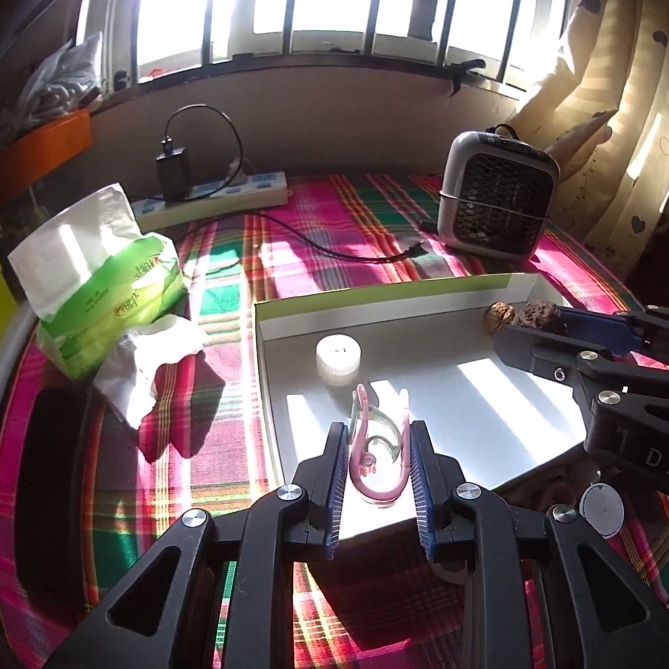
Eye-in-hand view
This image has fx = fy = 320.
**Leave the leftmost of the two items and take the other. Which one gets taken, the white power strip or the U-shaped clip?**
the U-shaped clip

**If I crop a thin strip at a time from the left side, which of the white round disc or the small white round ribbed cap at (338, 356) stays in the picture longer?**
the white round disc

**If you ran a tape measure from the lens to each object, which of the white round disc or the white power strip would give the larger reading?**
the white power strip

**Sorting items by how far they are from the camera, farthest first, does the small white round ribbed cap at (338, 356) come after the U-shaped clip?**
no

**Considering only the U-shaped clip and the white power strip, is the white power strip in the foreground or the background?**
the background

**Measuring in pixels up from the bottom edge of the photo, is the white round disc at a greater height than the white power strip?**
no

